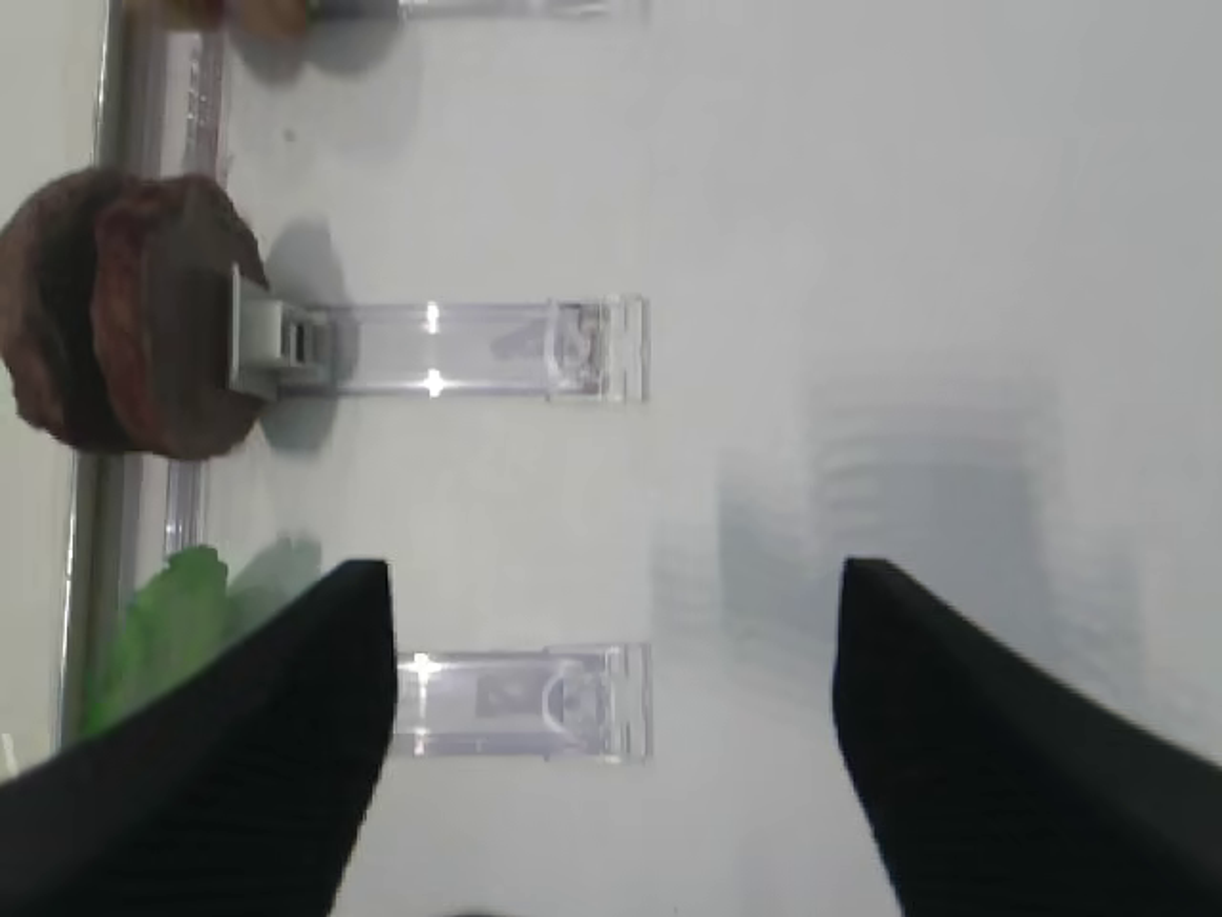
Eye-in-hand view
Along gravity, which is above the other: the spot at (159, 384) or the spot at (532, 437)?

spot at (159, 384)

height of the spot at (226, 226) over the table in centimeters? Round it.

5

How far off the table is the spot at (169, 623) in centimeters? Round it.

7

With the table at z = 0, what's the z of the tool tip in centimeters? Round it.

22

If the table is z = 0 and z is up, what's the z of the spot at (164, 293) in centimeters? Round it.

8

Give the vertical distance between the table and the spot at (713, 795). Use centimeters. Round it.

0

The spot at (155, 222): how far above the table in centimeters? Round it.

8

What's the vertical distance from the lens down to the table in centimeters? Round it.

34

